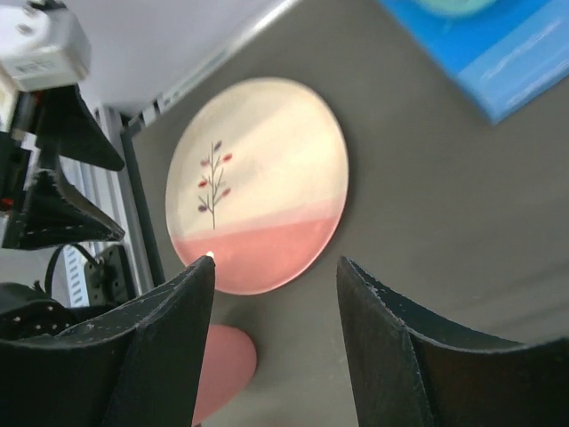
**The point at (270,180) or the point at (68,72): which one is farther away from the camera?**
point at (270,180)

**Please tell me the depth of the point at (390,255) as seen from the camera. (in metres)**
0.274

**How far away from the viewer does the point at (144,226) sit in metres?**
0.429

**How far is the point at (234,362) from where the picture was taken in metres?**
0.281

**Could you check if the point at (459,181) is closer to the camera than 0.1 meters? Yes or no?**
No.

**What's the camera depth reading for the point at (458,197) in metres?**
0.256

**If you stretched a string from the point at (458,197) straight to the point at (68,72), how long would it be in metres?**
0.271

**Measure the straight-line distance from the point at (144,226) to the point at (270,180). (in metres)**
0.194

